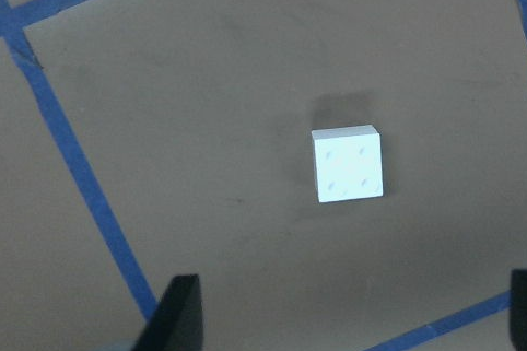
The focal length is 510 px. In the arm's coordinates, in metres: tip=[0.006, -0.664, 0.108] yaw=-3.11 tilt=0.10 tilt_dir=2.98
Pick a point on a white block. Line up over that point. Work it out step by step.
White block: at (348, 152)
Spot straight below the gripper: (322, 198)
Gap right in the picture ≈ 0.013 m
Gap up in the picture ≈ 0.022 m
Picture right, in the arm's axes = (cos(yaw), sin(yaw)) = (cos(-3.11), sin(-3.11)) = (-1.000, -0.032)
Picture up, in the arm's axes = (-sin(yaw), cos(yaw)) = (0.032, -1.000)
Move = gap right * picture right + gap up * picture up = 0.013 * (-1.000, -0.032) + 0.022 * (0.032, -1.000) = (-0.012, -0.022) m
Goal = tip + move = (0.006, -0.664) + (-0.012, -0.022) = (-0.006, -0.686) m
Distance to move = sqrt((-0.012)^2 + (-0.022)^2) = 0.025 m
Already lined up (within 0.02 m)? 0.025 >= 0.02, so no
